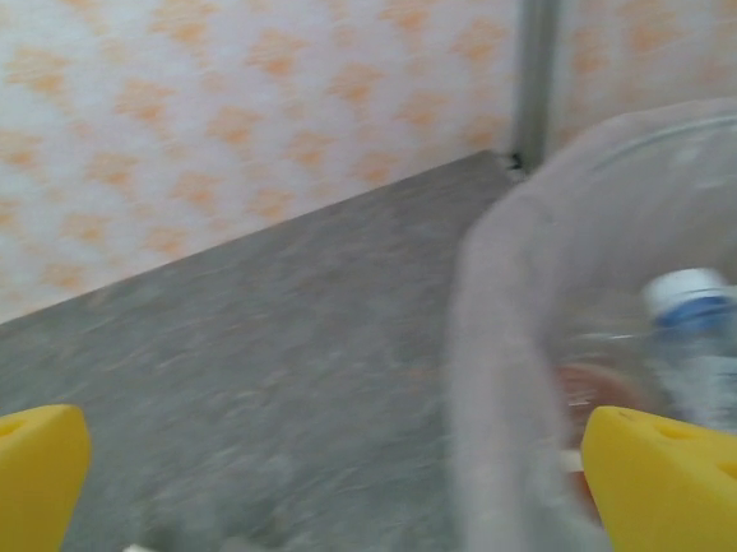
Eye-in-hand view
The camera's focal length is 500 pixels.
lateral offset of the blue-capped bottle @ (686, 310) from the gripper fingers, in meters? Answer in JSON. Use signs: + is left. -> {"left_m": -0.175}
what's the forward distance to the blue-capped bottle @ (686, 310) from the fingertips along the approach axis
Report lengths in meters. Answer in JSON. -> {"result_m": 0.138}
